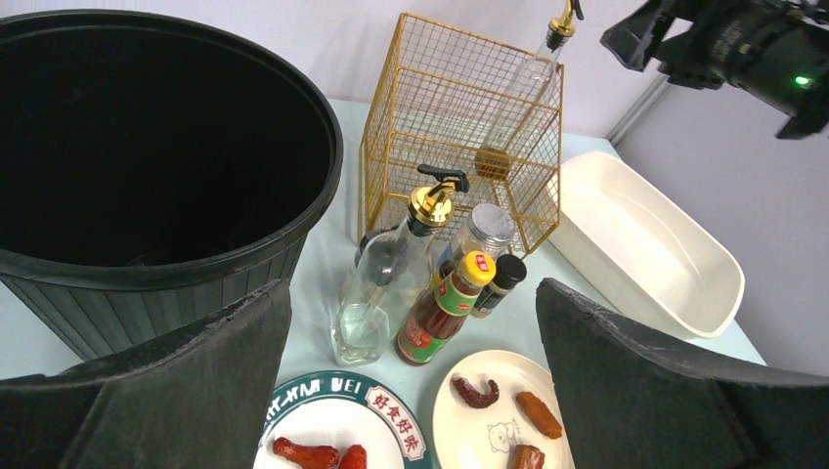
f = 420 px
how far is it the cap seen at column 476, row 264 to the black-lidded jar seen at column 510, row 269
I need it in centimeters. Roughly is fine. Approximately 15 centimeters.
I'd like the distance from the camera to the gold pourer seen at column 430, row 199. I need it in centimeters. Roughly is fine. Approximately 31 centimeters.
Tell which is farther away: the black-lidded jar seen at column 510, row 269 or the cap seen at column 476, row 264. The black-lidded jar.
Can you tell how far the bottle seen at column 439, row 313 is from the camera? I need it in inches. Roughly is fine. Approximately 17 inches.
